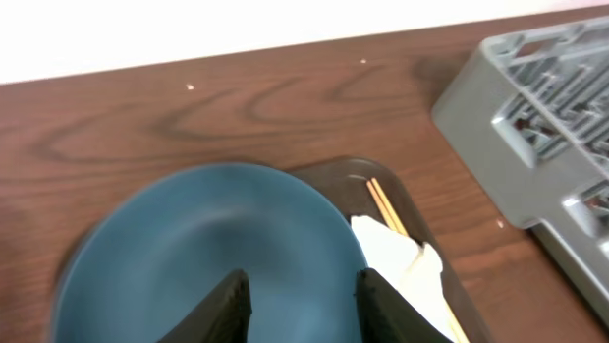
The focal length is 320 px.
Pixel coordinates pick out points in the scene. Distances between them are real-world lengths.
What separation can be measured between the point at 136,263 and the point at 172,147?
0.13 metres

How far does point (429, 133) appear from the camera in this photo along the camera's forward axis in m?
0.38

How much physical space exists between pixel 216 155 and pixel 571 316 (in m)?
0.36

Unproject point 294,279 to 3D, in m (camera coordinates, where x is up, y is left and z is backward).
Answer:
(-0.084, 0.008, -0.249)

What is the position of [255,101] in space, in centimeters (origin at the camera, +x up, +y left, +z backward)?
(8.1, 5.7, -37.2)

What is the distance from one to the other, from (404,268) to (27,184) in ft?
1.11

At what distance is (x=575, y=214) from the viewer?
0.27m

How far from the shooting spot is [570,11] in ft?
1.92

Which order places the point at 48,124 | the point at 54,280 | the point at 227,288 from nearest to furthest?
the point at 227,288
the point at 54,280
the point at 48,124

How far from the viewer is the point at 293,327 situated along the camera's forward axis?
233 mm

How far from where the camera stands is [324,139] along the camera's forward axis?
0.35 meters

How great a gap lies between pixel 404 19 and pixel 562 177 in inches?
12.32

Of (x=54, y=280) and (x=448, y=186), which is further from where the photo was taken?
(x=448, y=186)

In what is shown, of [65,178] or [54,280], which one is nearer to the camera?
[54,280]

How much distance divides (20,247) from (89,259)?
0.09m

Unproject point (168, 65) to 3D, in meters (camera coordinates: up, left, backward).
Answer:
(0.129, 0.166, -0.386)

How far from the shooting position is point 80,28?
12.93 inches

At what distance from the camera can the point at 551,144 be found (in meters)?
0.27

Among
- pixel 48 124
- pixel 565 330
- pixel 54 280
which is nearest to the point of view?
pixel 54 280

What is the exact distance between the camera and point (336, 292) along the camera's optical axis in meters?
0.24

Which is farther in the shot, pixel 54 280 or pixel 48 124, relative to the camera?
pixel 48 124

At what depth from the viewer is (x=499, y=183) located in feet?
1.06

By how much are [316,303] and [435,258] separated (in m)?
0.10
